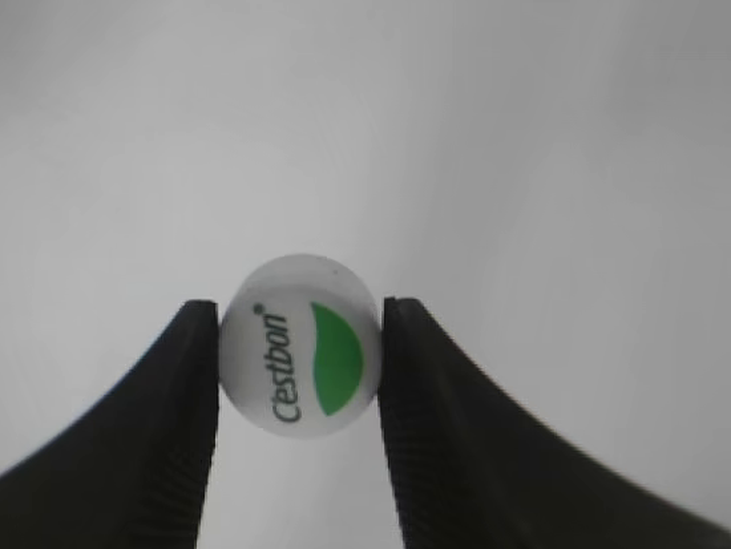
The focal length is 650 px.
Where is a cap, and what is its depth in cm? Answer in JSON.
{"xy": [299, 346], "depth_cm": 11.9}
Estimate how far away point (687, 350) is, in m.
0.290
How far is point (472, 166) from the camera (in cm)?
26.8
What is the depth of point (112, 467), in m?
0.070
